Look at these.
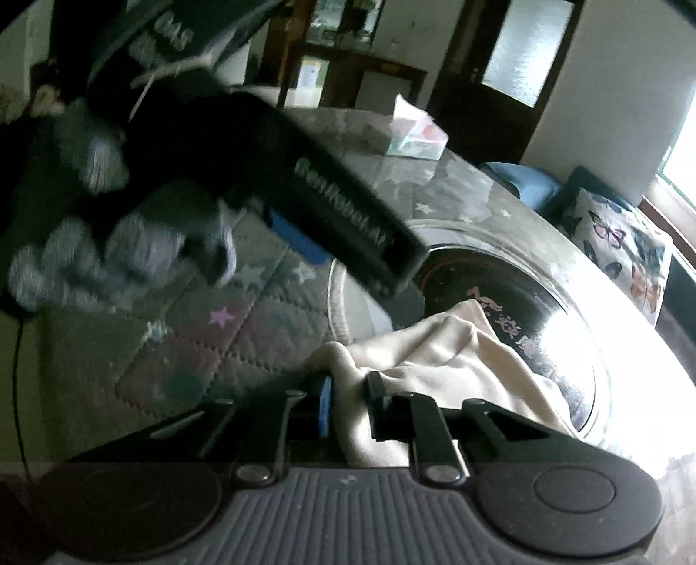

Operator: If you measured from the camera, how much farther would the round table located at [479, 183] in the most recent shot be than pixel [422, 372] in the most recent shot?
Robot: 39.2 cm
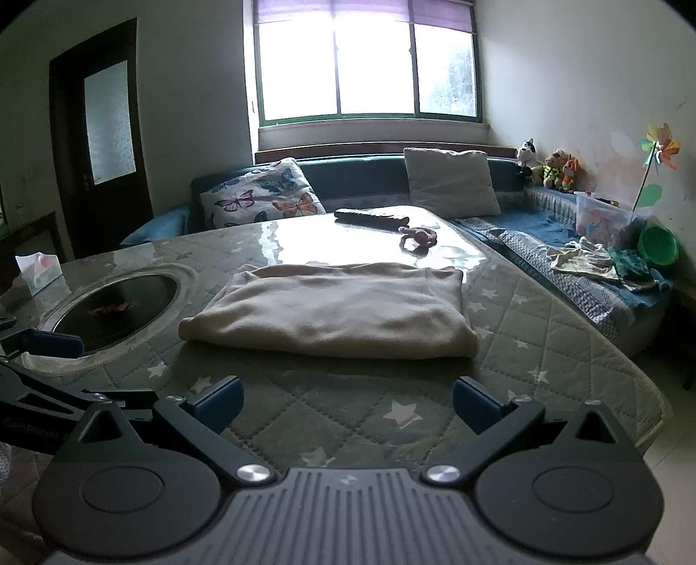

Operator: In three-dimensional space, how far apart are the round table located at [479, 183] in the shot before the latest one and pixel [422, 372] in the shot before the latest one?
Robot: 52.5 cm
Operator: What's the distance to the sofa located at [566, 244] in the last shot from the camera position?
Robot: 135.7 cm
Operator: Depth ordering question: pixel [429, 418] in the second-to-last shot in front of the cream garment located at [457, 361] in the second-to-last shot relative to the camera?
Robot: Yes
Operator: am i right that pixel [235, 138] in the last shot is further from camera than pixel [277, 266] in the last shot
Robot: Yes
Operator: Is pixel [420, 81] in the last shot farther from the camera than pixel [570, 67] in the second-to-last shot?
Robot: Yes
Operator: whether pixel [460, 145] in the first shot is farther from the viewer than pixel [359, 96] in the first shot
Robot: No
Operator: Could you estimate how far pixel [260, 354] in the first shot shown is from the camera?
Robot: 20.2 cm
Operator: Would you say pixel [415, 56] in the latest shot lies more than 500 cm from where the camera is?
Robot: No
